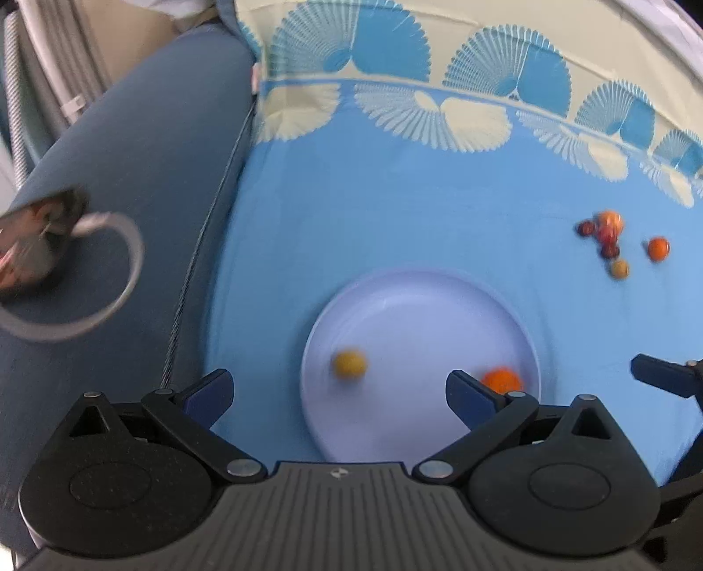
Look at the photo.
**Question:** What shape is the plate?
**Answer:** Round

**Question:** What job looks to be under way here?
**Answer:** Moving small fruit-like items onto a plate

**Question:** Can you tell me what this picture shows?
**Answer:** A black gripper is over a blue patterned cloth holding a round plate and some small fruit-like items, with a dark blue padded piece of furniture alongside.

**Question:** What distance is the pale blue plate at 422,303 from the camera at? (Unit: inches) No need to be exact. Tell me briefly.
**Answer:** Close to 11 inches.

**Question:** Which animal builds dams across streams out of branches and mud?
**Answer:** The beaver

